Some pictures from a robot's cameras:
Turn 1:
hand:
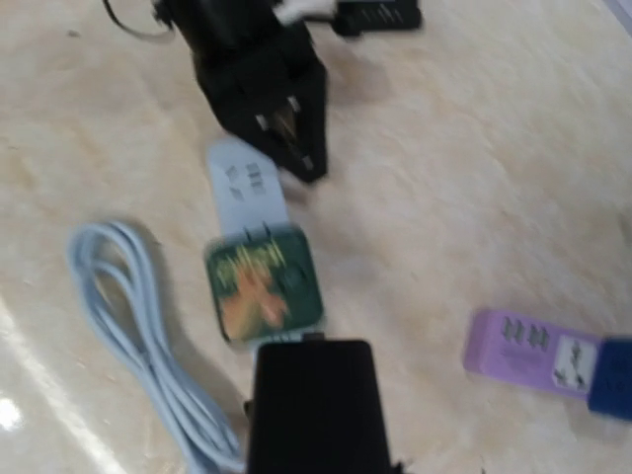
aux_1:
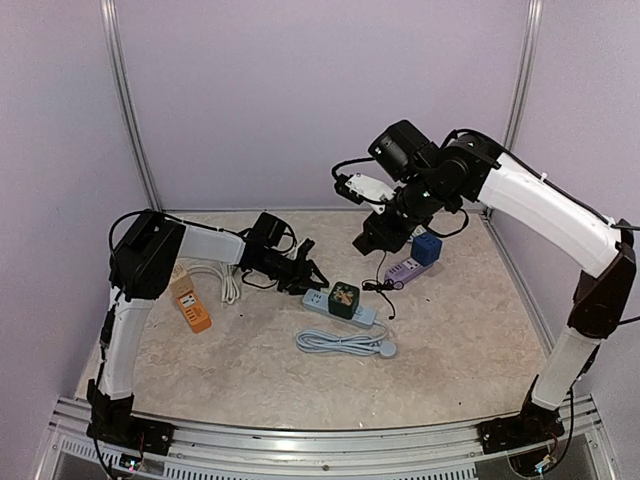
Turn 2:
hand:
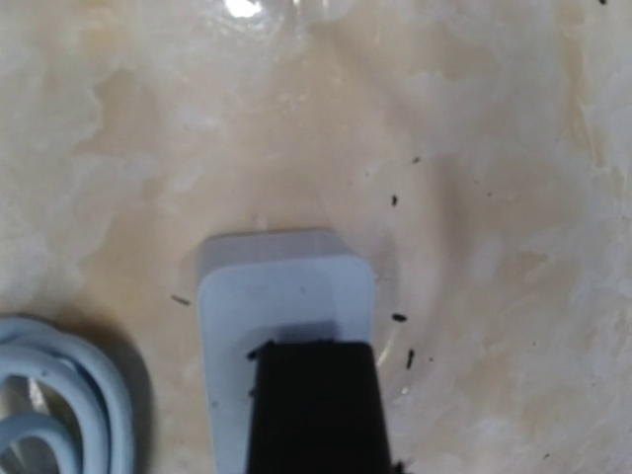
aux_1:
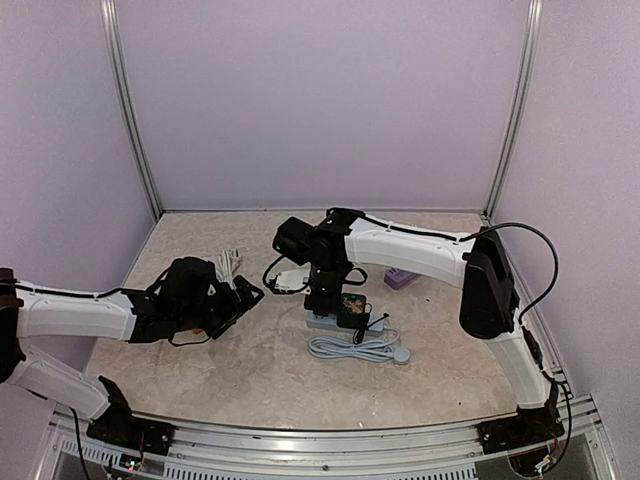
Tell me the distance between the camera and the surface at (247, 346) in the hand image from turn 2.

11.8 cm

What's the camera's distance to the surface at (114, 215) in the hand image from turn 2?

12.7 cm

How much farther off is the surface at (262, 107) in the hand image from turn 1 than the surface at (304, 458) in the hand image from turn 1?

18.5 cm

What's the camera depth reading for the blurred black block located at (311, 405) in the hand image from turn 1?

9.3 cm

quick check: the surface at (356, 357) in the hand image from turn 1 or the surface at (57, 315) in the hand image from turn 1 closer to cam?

the surface at (356, 357) in the hand image from turn 1

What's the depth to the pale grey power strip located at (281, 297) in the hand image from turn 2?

11.6 cm

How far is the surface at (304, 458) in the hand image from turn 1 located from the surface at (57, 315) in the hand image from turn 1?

30.0 cm

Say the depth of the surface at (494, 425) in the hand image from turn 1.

35.9 cm

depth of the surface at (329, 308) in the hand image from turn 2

12.0 cm

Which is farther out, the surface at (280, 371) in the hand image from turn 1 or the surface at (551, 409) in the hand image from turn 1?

the surface at (551, 409) in the hand image from turn 1

